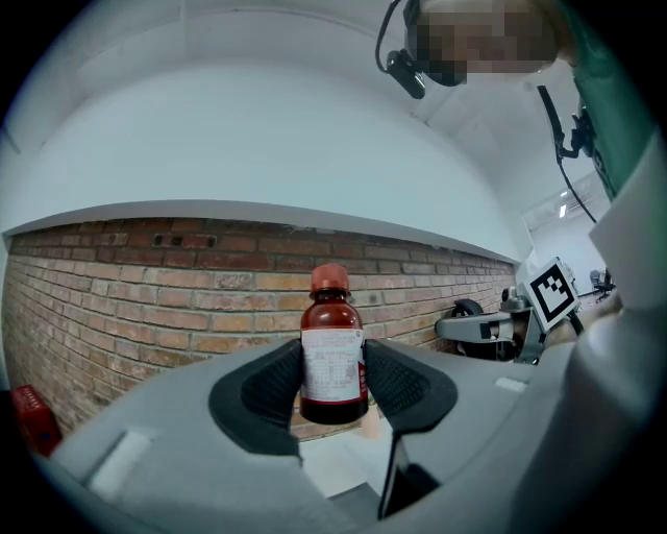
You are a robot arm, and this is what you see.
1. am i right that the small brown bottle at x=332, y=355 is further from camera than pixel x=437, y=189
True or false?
false
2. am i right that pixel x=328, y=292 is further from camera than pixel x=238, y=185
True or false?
false
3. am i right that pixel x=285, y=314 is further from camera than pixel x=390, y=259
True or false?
false
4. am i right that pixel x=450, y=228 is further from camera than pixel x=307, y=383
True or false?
true
